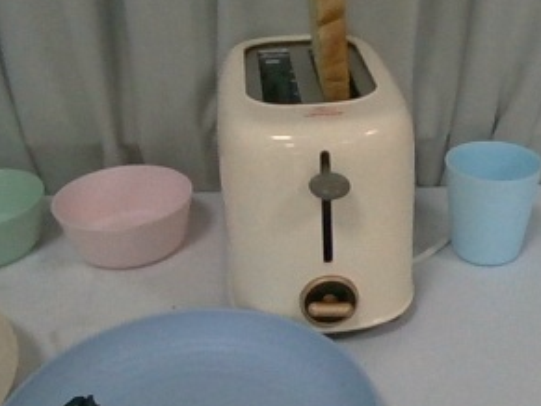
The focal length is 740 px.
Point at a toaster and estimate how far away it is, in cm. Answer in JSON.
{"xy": [318, 174], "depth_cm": 45.5}
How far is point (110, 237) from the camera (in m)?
0.585
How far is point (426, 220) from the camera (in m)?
0.663
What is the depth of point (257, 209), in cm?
47.2
